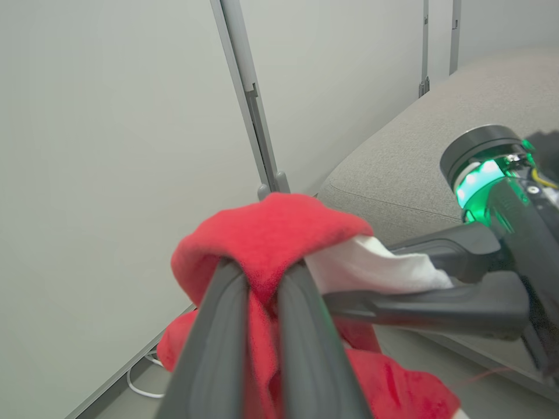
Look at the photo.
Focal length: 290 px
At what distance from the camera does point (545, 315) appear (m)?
0.106 m

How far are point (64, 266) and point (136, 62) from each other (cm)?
38.6 cm

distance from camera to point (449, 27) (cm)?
123.5 cm

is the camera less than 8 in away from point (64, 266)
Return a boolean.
false

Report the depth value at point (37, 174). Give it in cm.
42.2 cm

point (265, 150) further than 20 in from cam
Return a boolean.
true

